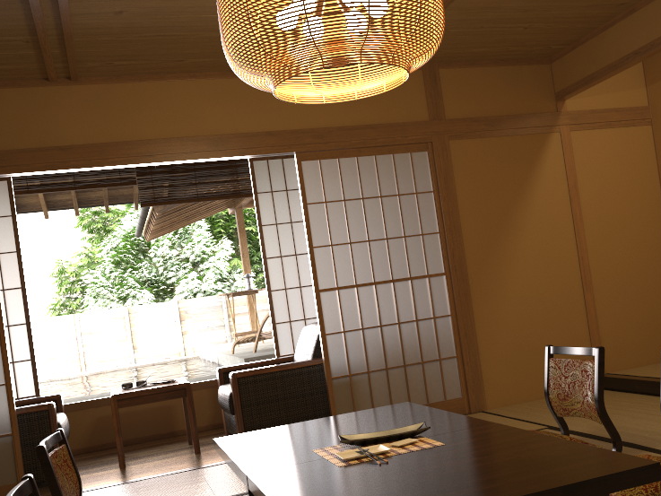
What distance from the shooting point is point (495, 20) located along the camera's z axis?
4925 millimetres

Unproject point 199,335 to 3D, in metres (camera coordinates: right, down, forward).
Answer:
(-2.07, 1.40, 12.75)

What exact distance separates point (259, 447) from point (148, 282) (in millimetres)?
14090

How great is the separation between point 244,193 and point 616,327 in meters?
3.31

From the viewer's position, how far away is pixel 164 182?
6.88 meters

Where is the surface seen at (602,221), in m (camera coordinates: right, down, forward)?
(2.06, -0.21, 5.93)

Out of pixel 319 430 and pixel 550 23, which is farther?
pixel 550 23

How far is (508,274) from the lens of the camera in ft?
18.6

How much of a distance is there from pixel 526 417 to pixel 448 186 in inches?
66.8

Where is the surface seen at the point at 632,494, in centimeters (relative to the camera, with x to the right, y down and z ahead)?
(101, 82, 256)

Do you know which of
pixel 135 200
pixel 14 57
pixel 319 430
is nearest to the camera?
pixel 319 430

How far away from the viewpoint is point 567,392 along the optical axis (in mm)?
3804

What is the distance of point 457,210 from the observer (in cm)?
562

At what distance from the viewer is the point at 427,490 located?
87.0 inches

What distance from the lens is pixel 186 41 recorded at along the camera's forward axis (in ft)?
15.2

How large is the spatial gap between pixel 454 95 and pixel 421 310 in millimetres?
3790

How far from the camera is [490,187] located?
18.8ft

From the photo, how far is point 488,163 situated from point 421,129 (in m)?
0.56

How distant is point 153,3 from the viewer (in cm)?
404

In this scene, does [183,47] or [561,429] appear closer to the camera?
[561,429]

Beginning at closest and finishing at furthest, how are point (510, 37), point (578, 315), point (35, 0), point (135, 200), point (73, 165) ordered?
1. point (35, 0)
2. point (73, 165)
3. point (510, 37)
4. point (578, 315)
5. point (135, 200)

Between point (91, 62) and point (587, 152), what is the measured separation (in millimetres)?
3560

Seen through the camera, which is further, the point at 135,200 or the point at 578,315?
the point at 135,200
